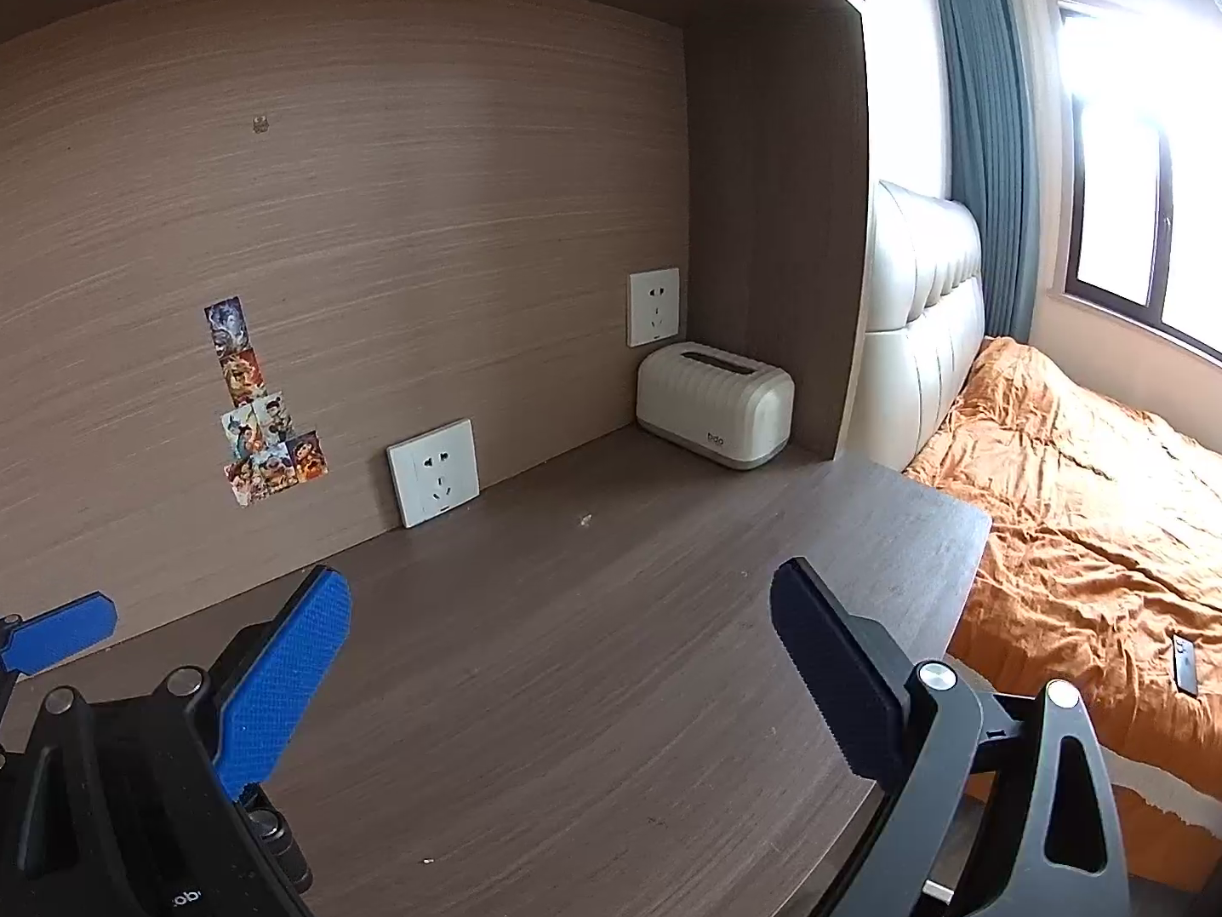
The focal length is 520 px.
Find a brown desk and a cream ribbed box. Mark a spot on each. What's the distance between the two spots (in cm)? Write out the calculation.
Brown desk: at (603, 633), depth ≈ 35.3 cm
Cream ribbed box: at (715, 404), depth ≈ 52.6 cm
Offset across the image ≈ 21.3 cm
Depth offset = 52.6 - 35.3 = 17.3 cm
Distance = √(offset across the image² + depth offset²) = √(21.3² + 17.3²) = 27.4 cm
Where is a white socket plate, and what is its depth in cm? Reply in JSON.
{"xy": [435, 484], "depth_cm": 47.4}
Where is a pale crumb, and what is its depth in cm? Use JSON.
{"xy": [584, 521], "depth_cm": 47.6}
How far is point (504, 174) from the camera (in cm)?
42.2
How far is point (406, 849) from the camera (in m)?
0.205
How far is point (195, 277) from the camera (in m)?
0.290
